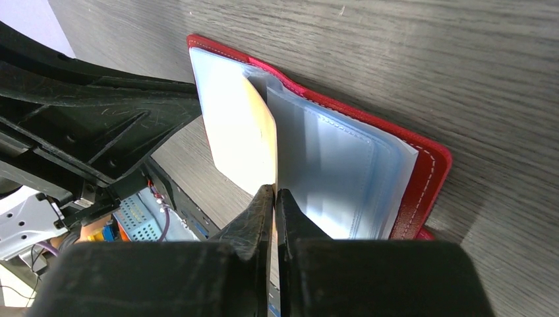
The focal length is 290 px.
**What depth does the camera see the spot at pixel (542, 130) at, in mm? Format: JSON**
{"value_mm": 70}

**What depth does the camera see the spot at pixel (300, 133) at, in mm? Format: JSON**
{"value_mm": 130}

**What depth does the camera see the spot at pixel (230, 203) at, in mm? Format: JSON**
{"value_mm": 276}

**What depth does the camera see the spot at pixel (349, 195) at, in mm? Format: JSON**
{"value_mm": 125}

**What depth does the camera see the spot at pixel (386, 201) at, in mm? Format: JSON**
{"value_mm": 109}

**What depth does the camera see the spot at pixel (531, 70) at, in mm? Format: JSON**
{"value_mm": 66}

